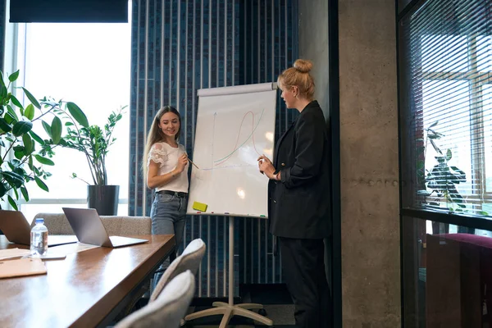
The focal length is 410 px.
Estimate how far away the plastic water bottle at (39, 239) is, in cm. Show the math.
Endpoints: (39, 217), (38, 256)
Actual size ≈ 12.9 cm
Size in the image = √((39 − 38)² + (256 − 217)²) = 39 px
Distance from the camera = focal length × actual size / size in the image = 410 × 12.9 / 39 = 135.6 cm
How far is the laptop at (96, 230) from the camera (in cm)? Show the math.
Endpoints: (72, 229), (147, 240)
Actual size ≈ 29.2 cm
Size in the image = √((147 − 72)² + (240 − 229)²) = 76 px
Distance from the camera = focal length × actual size / size in the image = 410 × 29.2 / 76 = 157.5 cm
